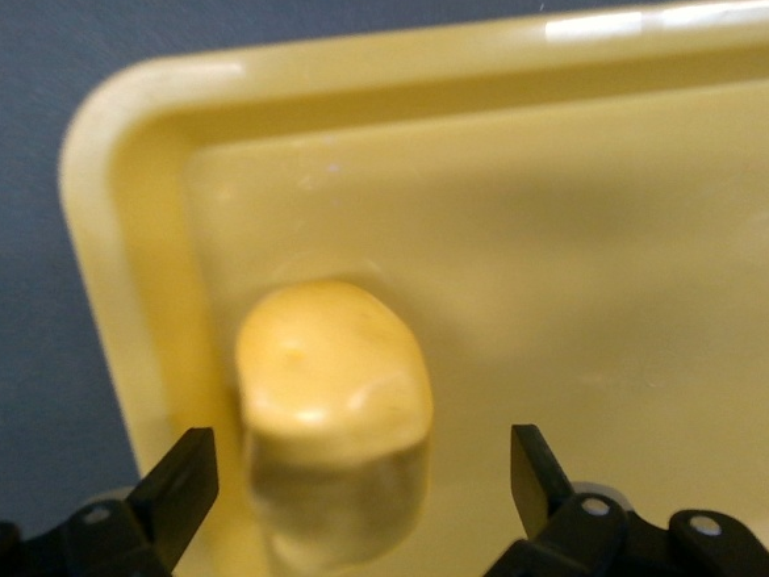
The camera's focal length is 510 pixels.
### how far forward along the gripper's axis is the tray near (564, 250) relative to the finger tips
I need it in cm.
around 3.5 cm

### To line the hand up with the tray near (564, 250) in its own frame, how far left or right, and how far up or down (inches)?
2.9 in right; 2.6 in up

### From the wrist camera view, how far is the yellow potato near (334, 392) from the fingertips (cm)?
around 3.3 cm

